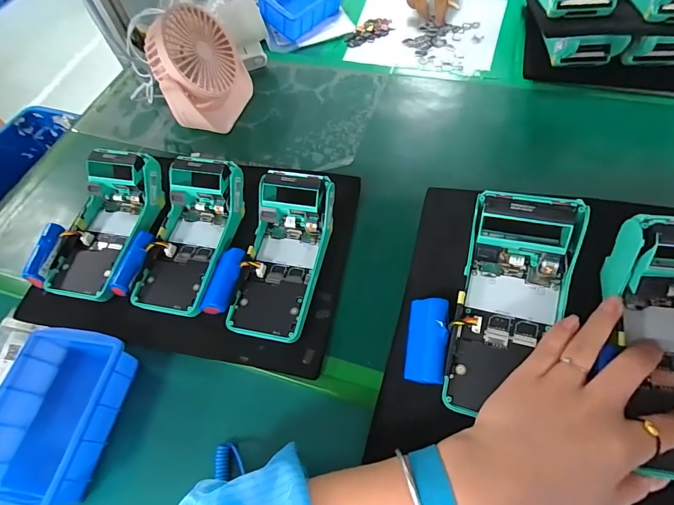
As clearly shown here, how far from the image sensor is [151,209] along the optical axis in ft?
1.47

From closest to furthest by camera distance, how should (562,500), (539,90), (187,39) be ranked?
(562,500) → (187,39) → (539,90)

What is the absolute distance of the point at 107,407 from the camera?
343 millimetres

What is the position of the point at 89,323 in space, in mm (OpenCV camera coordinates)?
(-243, 70, 379)

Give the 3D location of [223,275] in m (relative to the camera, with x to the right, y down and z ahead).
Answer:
(-0.115, 0.023, 0.391)

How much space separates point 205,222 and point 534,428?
0.37 metres

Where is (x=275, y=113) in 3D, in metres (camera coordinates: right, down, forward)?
(-0.091, -0.205, 0.571)

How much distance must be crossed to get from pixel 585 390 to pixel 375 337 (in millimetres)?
228

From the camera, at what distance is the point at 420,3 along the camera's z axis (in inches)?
24.82

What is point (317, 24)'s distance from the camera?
67.7 cm

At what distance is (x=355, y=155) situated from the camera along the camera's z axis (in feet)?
1.66

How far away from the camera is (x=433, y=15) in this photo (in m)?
0.65

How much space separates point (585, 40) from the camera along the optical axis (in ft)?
1.79

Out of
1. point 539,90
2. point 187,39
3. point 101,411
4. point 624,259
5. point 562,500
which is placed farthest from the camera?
point 539,90

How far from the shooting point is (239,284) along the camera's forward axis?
15.25 inches

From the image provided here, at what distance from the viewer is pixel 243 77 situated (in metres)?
0.55

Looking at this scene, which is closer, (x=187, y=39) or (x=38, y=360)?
(x=38, y=360)

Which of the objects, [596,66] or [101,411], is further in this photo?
[596,66]

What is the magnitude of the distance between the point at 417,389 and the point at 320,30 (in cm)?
62.7

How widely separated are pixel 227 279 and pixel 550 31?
0.53 m

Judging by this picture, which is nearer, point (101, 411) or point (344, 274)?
point (101, 411)

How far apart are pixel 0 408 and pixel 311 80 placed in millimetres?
537

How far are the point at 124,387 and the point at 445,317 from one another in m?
0.31
